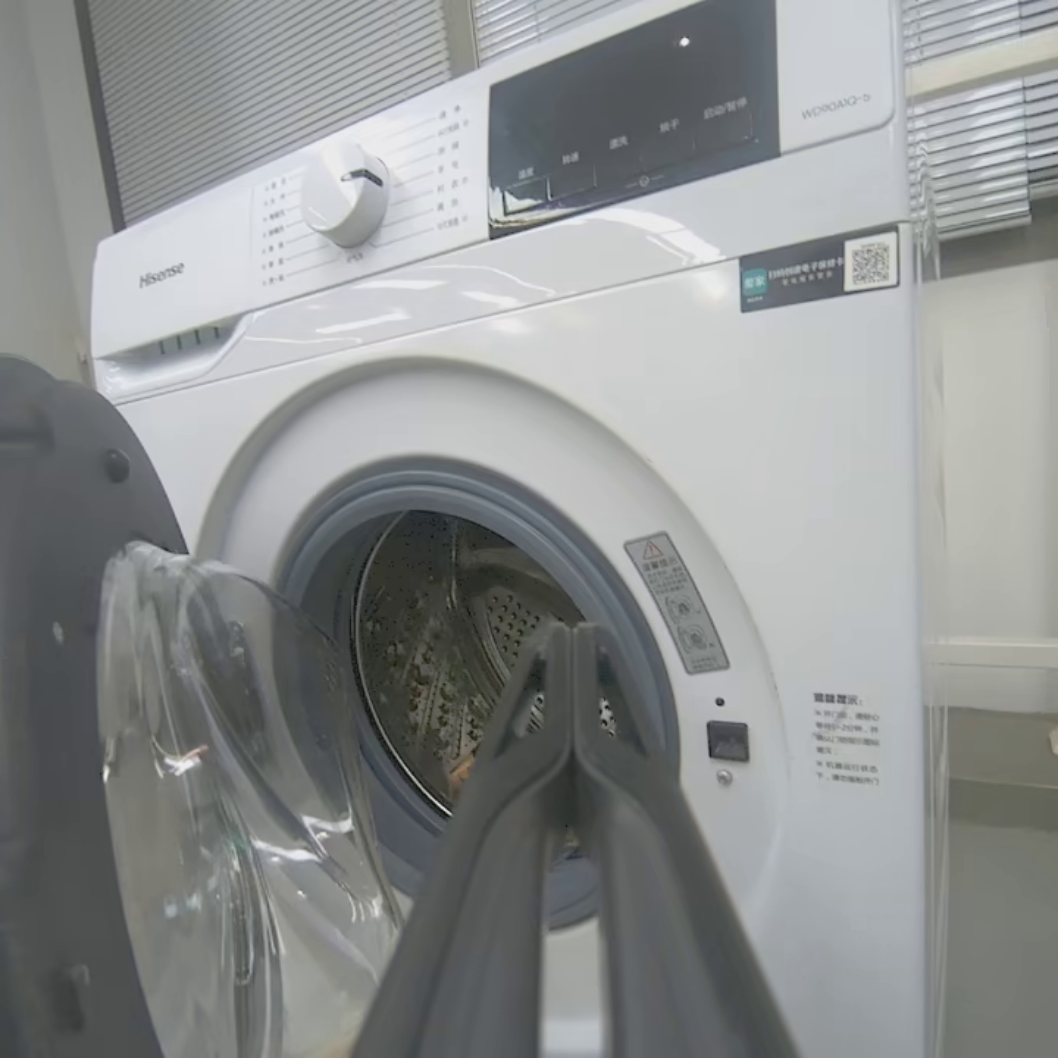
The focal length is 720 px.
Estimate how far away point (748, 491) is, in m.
0.34
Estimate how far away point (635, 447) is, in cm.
36.6
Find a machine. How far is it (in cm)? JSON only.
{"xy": [509, 347], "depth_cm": 38.9}
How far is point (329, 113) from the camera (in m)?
1.38
